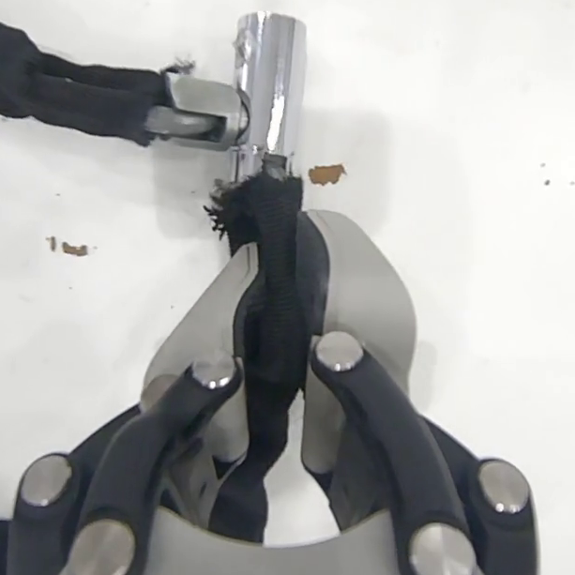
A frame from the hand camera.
**What would you say the width of the chrome cylinder located at <270, 43> is?**
1.5 centimeters.

**Looking at this picture, how long is the chrome cylinder located at <270, 43>?**
3.9 centimeters.

**Estimate the distance from the camera to the chrome cylinder located at <270, 43>.**
11.0 centimeters.

